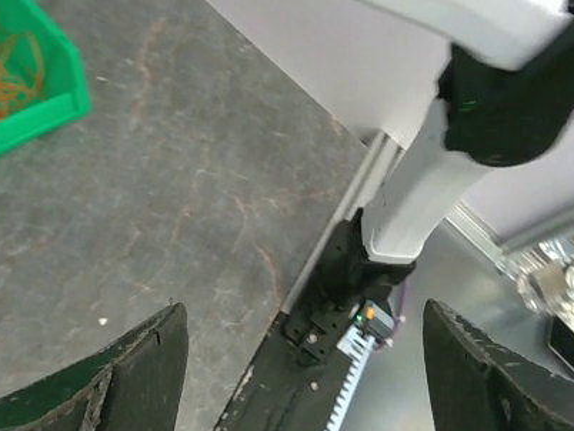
Input: Give the depth of point column 274, row 300 relative to the camera. (in centimetres) Answer in JSON.
Output: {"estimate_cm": 65.7}
Input: Can you tell how far point column 14, row 73 is from the camera (centimetres)? Answer in JSON.
Output: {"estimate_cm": 58.7}
Input: For this image, determine the depth of point column 320, row 411. (in centimetres) Answer in JSON.
Output: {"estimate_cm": 62.1}
